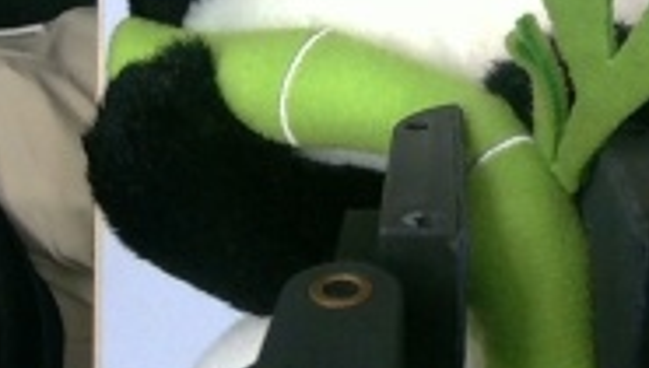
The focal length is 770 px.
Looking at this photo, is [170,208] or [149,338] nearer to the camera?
[170,208]

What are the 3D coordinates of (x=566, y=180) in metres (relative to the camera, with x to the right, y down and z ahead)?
(0.030, 0.000, 0.093)

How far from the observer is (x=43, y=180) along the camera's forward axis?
37.3 centimetres

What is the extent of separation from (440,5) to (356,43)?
0.014m

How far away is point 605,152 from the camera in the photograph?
0.088 m

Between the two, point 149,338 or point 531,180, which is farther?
point 149,338

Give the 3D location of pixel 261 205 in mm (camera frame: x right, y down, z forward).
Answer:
(-9, 3, 121)

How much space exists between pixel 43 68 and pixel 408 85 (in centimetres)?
31.7

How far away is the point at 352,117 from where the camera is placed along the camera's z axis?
0.107 m

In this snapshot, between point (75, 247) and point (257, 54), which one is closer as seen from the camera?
point (257, 54)

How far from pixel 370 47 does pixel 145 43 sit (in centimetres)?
5.0

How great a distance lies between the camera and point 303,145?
0.117 m

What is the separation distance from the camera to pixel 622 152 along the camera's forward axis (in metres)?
0.087

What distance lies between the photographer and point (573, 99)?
0.097 m

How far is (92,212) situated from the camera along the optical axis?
1.221 feet

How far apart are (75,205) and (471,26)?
0.981ft

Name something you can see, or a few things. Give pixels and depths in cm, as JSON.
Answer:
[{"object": "green bamboo stalk", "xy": [524, 285], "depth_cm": 8.9}]

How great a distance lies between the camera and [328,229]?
123mm
